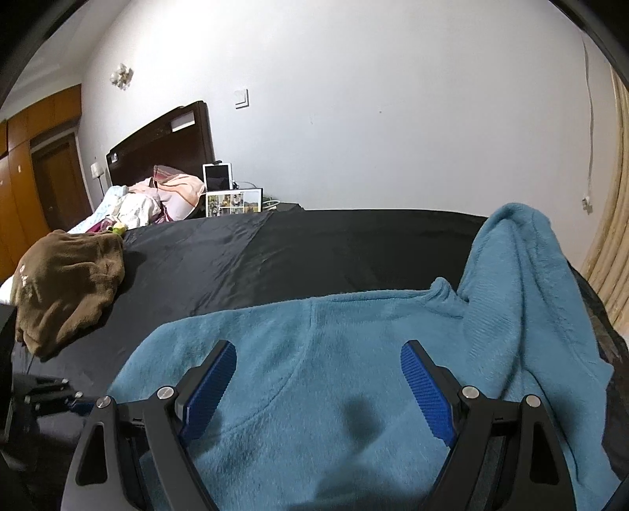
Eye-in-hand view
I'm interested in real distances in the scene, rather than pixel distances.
the spot at (194, 253)–the spot at (298, 455) distance:
15.2 inches
3D distance between the spot at (337, 472) and the spot at (329, 339):
5.1 inches
camera-to-spot at (194, 253) distance:
16.3 inches
distance the spot at (375, 466) to the spot at (276, 250):
13.4 inches
range delta the spot at (276, 250) minus the spot at (298, 455):
9.9 inches
the spot at (375, 466) camera depth:
5.1 inches
the spot at (329, 339) depth from viewpoint:
9.2 inches
